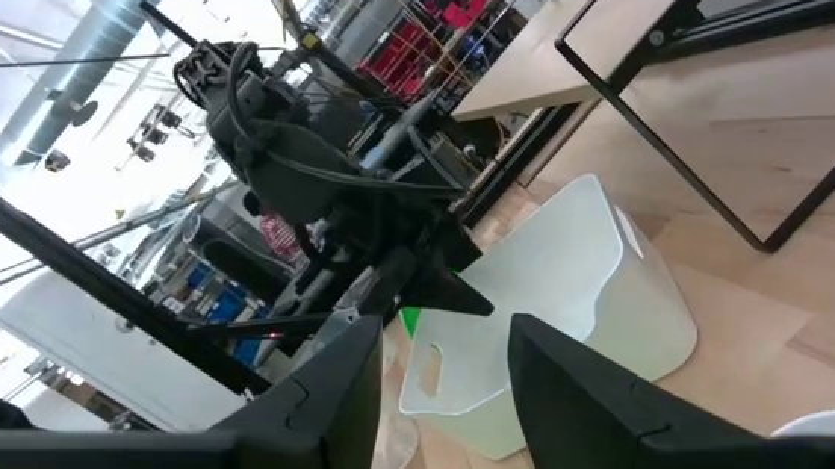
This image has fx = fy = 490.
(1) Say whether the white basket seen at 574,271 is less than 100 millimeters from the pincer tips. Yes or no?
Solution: No
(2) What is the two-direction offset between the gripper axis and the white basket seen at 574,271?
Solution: Right 125 millimeters / down 92 millimeters
